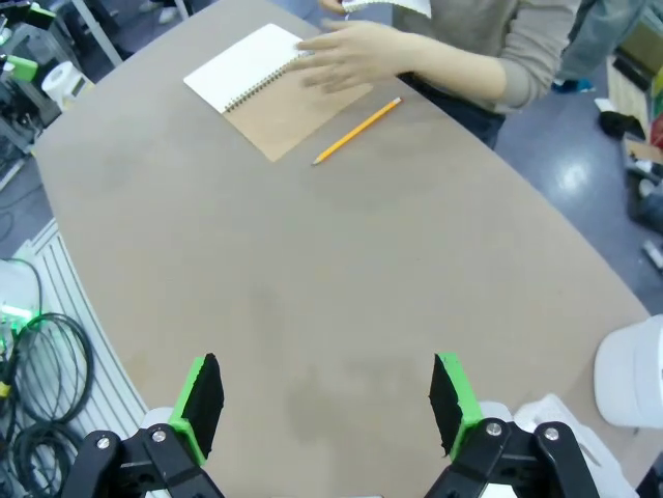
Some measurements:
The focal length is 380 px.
which farther the surface at 139,182 vs the surface at 25,233: the surface at 25,233
extra camera distance the surface at 565,186 compared to the surface at 67,466: 95.7 centimeters
the surface at 485,166 distance from viewpoint: 50.2 centimeters
the surface at 146,18 z-depth: 218.8 centimeters
depth reading for the surface at 132,295: 47.5 centimeters
the surface at 132,295 / the surface at 25,233 distance: 181.4 centimeters
distance between the surface at 139,182 and the surface at 67,466: 55.2 centimeters
